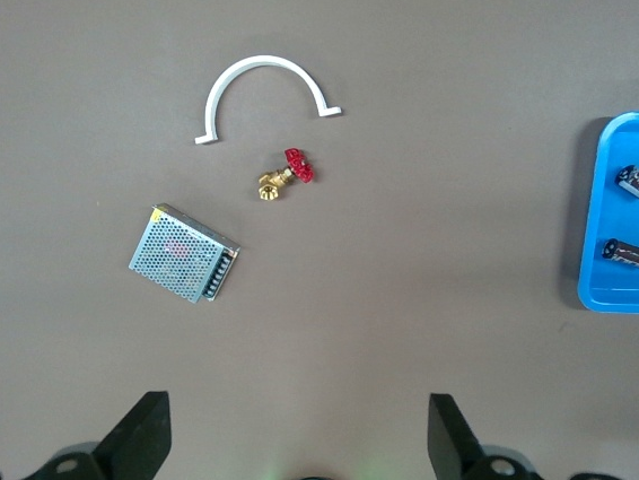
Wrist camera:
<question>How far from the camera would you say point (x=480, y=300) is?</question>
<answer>approx. 24.9 inches</answer>
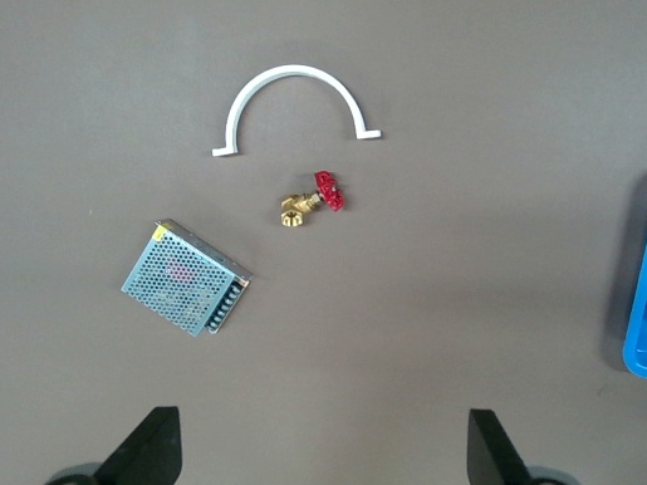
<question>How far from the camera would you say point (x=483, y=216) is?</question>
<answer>approx. 23.4 inches</answer>
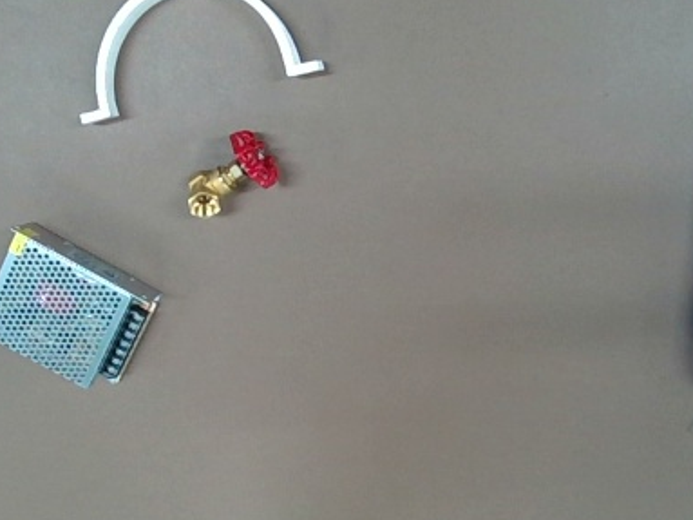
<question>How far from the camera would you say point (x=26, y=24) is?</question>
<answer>approx. 22.7 inches</answer>
